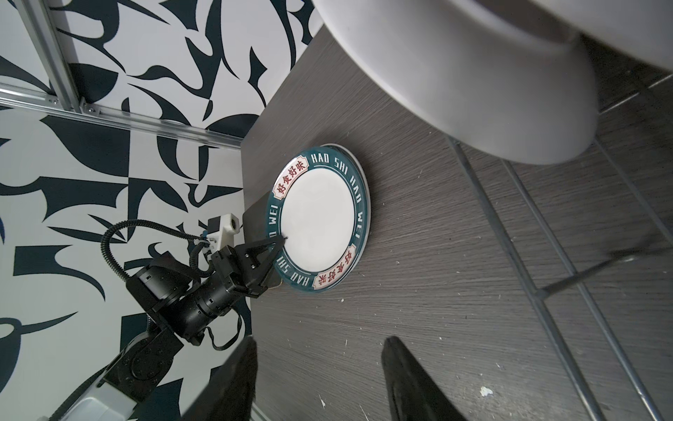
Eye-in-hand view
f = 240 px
To be level with the racked plate at pixel (473, 73), the gripper must still advance 5 centimetres.
To point right at the racked plate at pixel (473, 73), the image-frame shift for the gripper is up.
The TCP must translate sideways to align with the racked plate at pixel (473, 73), by 7 centimetres to the right.
